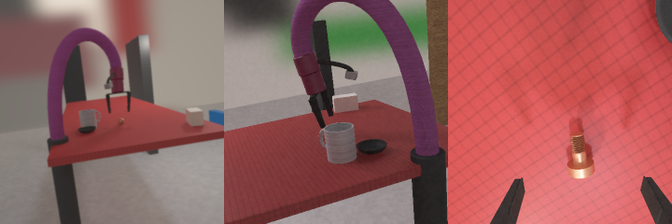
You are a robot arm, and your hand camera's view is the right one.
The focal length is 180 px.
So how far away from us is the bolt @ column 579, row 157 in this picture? About 7.3in.
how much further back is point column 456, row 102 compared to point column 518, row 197 About 3.1in.
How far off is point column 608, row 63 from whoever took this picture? About 7.3in.
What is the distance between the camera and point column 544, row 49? About 7.4in.
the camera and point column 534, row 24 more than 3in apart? Yes.
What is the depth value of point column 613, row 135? About 7.8in.
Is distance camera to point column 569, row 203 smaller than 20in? Yes.
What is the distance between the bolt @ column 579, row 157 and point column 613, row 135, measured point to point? About 1.9in.
